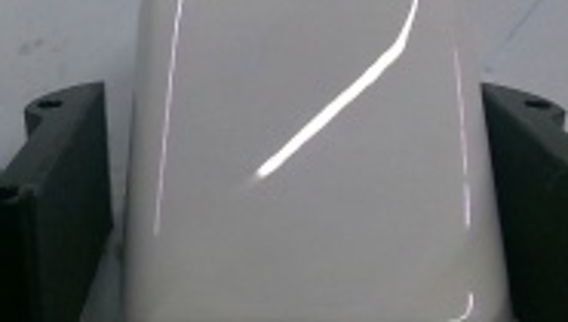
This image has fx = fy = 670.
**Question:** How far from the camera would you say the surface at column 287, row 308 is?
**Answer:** 0.073m

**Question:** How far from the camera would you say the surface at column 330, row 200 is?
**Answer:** 0.077m

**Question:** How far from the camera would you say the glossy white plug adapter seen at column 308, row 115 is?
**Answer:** 0.079m

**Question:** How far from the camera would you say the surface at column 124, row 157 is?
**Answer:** 0.098m

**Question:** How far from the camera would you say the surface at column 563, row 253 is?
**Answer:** 0.075m

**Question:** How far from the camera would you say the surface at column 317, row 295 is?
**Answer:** 0.074m

